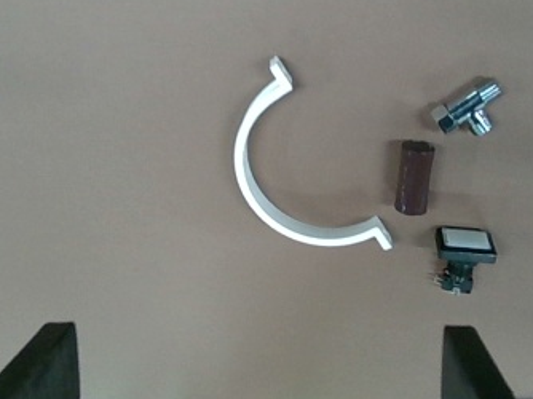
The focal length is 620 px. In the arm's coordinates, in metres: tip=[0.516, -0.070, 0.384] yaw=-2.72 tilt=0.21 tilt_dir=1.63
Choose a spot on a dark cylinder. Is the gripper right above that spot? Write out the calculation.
Dark cylinder: pixel (415, 152)
Where the gripper would land: (319, 73)
Offset right in the image ~ 0.082 m
Offset up in the image ~ -0.064 m
Image right, in the arm's axes = (cos(yaw), sin(yaw)) = (cos(-2.72), sin(-2.72)) = (-0.912, -0.409)
Image up, in the arm's axes = (-sin(yaw), cos(yaw)) = (0.409, -0.912)
Move = offset right * image right + offset up * image up = 0.082 * (-0.912, -0.409) + (-0.064) * (0.409, -0.912) = (-0.101, 0.025) m
New position = tip + move = (0.516, -0.070) + (-0.101, 0.025) = (0.415, -0.045) m
Length of the move = sqrt((-0.101)**2 + 0.025**2) = 0.104 m
Lined up (within 0.02 m)? 0.104 >= 0.02, so no
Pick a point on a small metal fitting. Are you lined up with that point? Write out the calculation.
Small metal fitting: pixel (465, 110)
Where the gripper would land: (319, 73)
Offset right in the image ~ 0.122 m
Offset up in the image ~ -0.028 m
Image right, in the arm's axes = (cos(yaw), sin(yaw)) = (cos(-2.72), sin(-2.72)) = (-0.912, -0.409)
Image up, in the arm's axes = (-sin(yaw), cos(yaw)) = (0.409, -0.912)
Move = offset right * image right + offset up * image up = 0.122 * (-0.912, -0.409) + (-0.028) * (0.409, -0.912) = (-0.123, -0.024) m
New position = tip + move = (0.516, -0.070) + (-0.123, -0.024) = (0.393, -0.094) m
Length of the move = sqrt((-0.123)**2 + (-0.024)**2) = 0.125 m
Lined up (within 0.02 m)? 0.125 >= 0.02, so no
